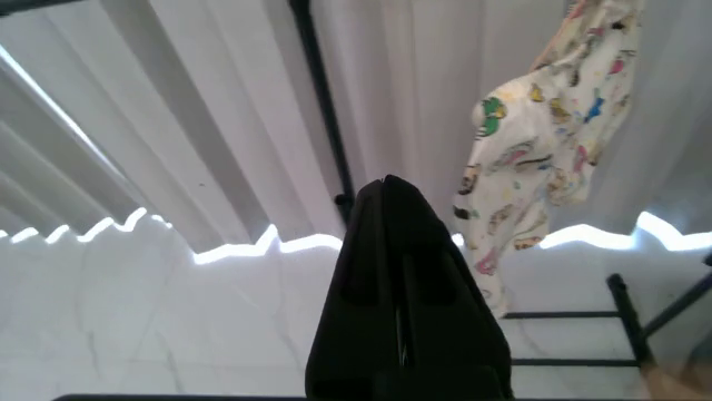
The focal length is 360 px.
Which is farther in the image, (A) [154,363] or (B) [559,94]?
(A) [154,363]

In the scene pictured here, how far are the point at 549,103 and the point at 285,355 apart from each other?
1.13m

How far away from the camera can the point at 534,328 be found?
111.8cm

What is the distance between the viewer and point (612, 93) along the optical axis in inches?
23.08

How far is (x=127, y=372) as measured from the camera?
4.177ft

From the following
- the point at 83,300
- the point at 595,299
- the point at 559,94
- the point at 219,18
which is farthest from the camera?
the point at 83,300

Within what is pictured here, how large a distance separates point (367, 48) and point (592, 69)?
0.57 metres

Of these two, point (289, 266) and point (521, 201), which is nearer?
point (521, 201)

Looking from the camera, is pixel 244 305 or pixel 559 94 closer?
pixel 559 94

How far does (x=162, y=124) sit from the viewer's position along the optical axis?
1140 millimetres

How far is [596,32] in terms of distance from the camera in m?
0.39

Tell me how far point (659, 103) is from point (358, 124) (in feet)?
2.53

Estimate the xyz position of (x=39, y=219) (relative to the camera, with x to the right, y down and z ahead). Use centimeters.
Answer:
(-145.2, 9.2, 169.9)

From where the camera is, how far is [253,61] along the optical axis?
0.95 metres

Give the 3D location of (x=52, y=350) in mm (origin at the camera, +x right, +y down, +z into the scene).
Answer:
(-1120, 568, 1369)

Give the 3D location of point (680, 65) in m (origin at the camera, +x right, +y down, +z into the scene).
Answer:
(0.744, -0.303, 0.808)

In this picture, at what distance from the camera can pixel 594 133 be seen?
622 millimetres

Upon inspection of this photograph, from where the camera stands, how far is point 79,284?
4.986 feet

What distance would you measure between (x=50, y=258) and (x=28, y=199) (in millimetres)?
275

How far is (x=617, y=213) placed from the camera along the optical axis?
3.819ft

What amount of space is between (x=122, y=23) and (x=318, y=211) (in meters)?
0.84

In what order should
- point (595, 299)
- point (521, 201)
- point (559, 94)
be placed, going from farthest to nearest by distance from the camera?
point (595, 299)
point (521, 201)
point (559, 94)

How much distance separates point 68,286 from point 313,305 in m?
1.07
